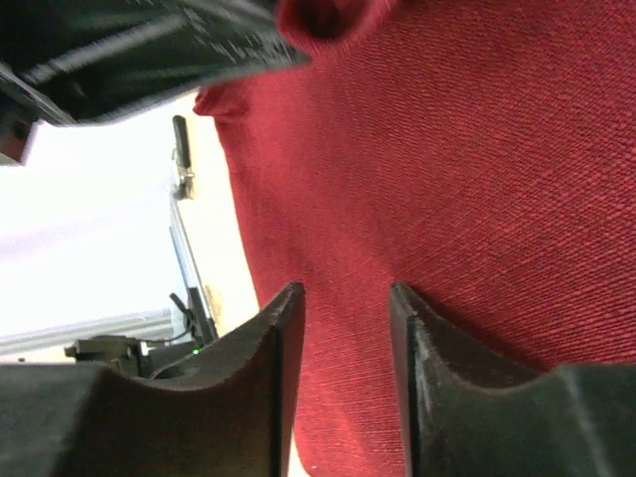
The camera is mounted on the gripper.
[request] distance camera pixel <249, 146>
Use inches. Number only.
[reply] 10.4
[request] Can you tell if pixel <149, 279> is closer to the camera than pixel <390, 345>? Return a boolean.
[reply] False
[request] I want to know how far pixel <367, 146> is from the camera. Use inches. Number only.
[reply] 6.2
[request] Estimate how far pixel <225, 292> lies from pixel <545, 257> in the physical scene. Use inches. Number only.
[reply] 14.6
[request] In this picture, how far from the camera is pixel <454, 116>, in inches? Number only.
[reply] 4.6
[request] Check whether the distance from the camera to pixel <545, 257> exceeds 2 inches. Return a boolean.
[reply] True
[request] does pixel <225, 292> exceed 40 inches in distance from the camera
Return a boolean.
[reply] False
